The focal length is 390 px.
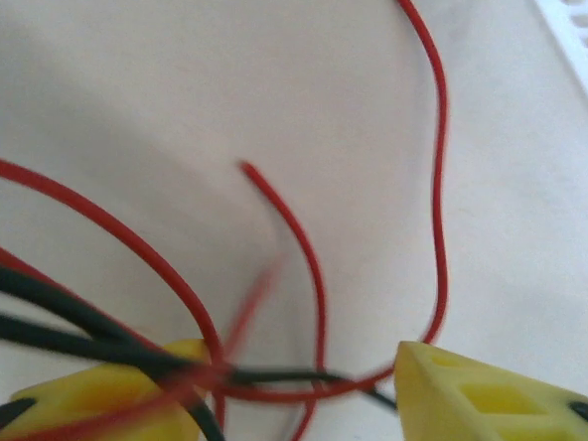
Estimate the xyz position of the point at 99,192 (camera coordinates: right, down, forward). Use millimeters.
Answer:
(-46, -7, 92)

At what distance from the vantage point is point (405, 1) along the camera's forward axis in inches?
4.80

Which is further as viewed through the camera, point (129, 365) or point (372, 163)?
point (372, 163)

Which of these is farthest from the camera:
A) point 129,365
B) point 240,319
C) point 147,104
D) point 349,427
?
point 349,427

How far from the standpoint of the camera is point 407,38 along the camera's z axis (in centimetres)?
12.6

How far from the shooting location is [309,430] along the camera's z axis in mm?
133

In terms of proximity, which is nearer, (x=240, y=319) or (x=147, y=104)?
(x=147, y=104)

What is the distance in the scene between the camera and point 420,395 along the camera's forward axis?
7.7cm

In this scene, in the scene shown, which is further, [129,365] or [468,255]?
[468,255]

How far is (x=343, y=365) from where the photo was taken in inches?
5.34

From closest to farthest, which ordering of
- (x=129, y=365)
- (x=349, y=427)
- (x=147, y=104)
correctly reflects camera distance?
(x=129, y=365)
(x=147, y=104)
(x=349, y=427)

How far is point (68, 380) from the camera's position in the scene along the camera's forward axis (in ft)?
0.23

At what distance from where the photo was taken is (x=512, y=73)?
152 millimetres

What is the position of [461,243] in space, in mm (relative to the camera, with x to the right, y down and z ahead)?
(67, 9, 154)

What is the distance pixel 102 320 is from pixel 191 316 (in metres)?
0.04

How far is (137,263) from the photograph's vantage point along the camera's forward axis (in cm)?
9.8

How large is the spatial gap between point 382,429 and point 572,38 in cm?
16.7

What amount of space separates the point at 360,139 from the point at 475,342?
108 mm

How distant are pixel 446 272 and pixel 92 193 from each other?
12.7 cm

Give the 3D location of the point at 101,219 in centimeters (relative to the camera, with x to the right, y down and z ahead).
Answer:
(-4.6, 0.0, 9.3)

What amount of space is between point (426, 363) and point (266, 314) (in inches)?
2.10

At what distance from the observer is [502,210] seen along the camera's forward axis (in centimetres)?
16.3

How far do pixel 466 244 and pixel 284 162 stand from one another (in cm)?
8.8
